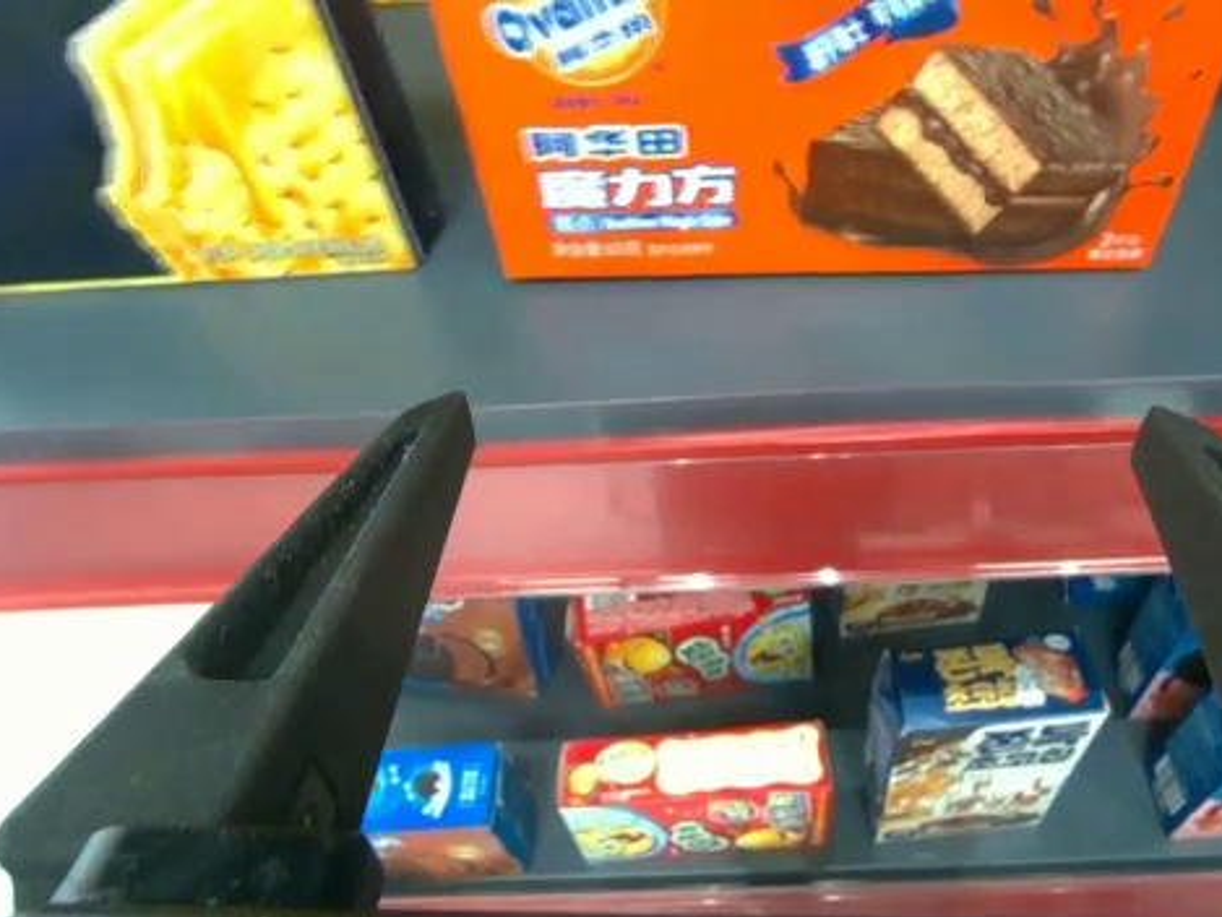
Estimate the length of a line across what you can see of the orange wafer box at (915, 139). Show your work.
Real size ≈ 17.6 cm
Endpoints: (470, 139), (1197, 139)
Apparent size = 1197 − 470 = 727 px
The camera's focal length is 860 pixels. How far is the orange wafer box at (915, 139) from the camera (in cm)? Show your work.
Distance = focal length × real size / apparent size = 860 × 17.6 / 727 = 20.8 cm
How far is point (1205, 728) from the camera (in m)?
0.463
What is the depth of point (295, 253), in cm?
23.5
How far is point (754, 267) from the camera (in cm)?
23.2
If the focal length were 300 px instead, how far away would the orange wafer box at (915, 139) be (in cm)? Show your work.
Distance = focal length × real size / apparent size = 300 × 17.6 / 727 = 7.3 cm
